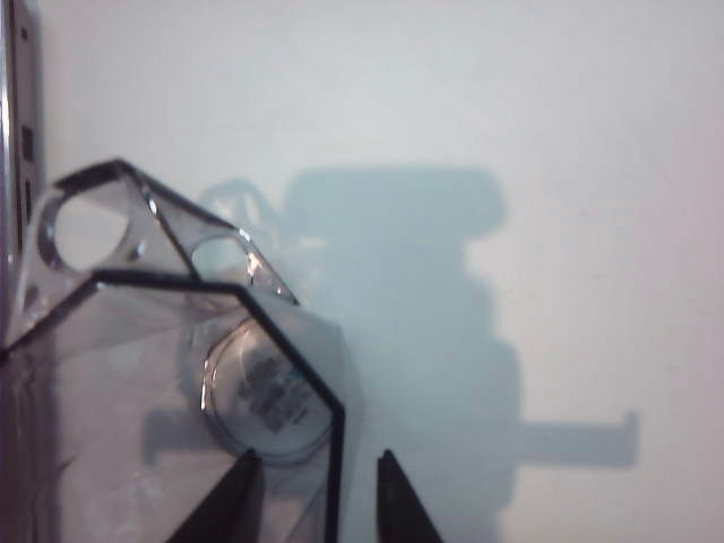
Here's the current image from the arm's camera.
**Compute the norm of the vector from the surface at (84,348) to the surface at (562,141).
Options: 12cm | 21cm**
21cm

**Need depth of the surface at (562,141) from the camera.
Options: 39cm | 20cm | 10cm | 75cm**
20cm

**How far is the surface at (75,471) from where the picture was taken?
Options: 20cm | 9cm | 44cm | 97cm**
20cm

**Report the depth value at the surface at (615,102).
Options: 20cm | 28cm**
20cm

